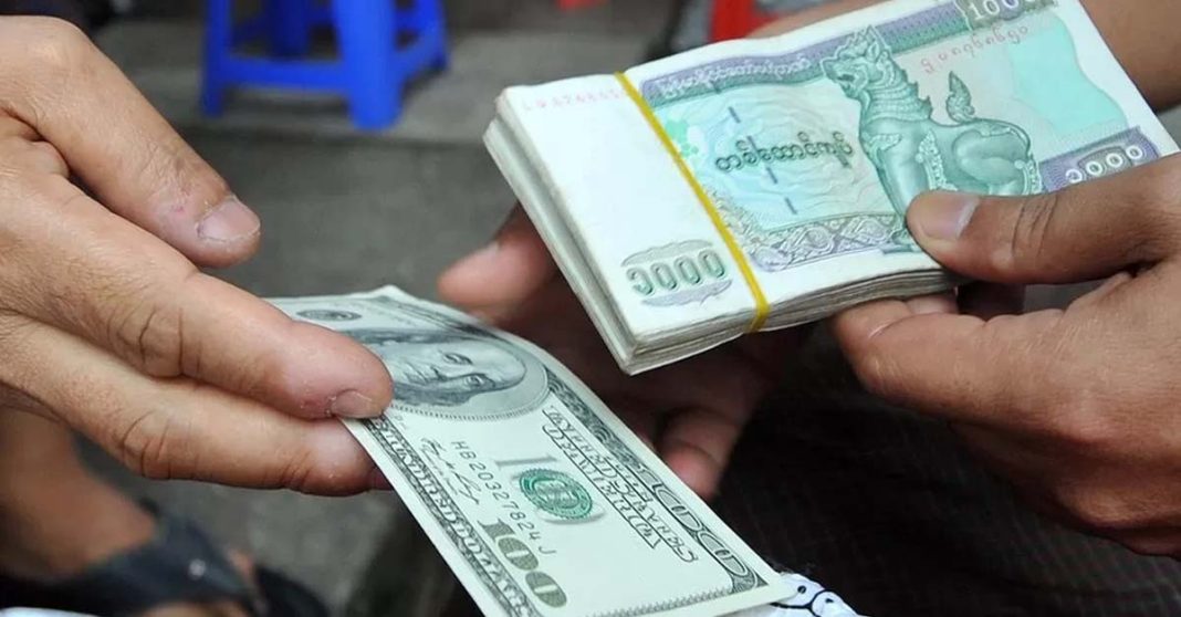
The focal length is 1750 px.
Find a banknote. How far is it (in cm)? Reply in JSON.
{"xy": [534, 476], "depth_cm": 41.6}
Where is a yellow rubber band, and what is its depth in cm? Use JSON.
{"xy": [706, 204], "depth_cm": 44.7}
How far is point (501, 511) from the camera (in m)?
0.401
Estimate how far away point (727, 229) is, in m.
0.445
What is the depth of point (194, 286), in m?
0.381
